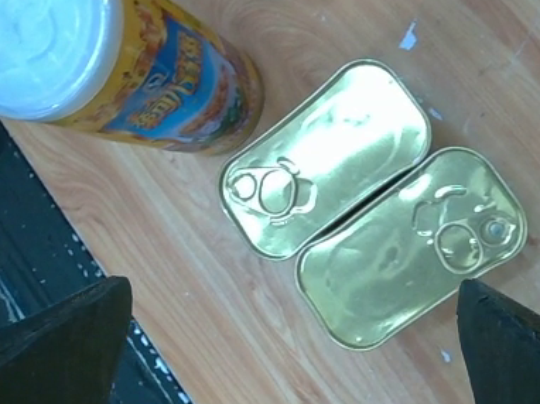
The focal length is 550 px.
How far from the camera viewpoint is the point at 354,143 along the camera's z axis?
24.4 centimetres

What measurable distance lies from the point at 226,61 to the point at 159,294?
0.147 m

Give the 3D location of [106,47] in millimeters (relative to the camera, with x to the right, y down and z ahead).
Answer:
(-52, -50, 184)

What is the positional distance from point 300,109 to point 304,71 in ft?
0.194

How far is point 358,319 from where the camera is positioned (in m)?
0.241

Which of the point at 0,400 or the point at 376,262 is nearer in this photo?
the point at 0,400

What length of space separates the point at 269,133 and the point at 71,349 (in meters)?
0.158

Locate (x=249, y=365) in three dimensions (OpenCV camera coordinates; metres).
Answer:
(-0.011, 0.093, 0.312)

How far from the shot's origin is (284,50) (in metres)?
0.308

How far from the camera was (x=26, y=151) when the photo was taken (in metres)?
0.368

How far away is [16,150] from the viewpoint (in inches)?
14.62

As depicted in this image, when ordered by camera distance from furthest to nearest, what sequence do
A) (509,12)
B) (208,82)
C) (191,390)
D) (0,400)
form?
(191,390)
(509,12)
(208,82)
(0,400)

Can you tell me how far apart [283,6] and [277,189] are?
116mm

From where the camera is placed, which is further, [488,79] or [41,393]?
[488,79]

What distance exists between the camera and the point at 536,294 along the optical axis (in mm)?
260

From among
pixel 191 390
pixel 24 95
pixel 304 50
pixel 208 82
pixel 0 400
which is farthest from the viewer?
pixel 191 390

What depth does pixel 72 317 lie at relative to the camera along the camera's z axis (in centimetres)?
12.0

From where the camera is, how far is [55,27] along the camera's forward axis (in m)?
0.186

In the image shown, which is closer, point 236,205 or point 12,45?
point 12,45

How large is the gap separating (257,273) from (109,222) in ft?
0.333

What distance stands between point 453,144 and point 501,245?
0.236 feet

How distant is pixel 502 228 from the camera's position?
0.221 meters

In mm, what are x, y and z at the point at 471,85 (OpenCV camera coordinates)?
(102, -59, 273)
